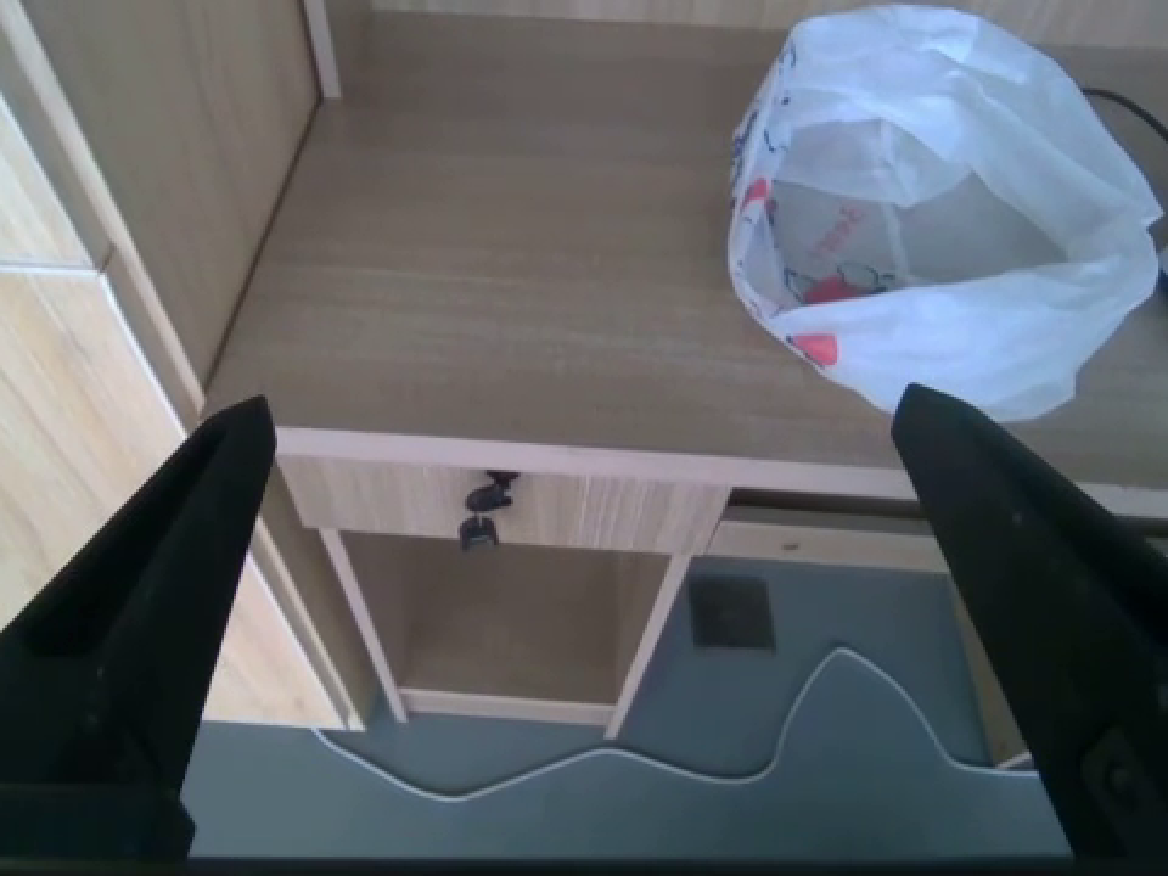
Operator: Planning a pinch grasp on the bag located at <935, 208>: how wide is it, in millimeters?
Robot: Around 250 millimeters
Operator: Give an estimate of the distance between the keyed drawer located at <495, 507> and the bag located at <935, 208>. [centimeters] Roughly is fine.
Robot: Around 38 centimeters
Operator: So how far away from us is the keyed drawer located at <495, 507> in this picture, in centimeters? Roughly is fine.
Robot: Around 50 centimeters
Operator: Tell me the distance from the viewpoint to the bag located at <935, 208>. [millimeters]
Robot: Around 569 millimeters
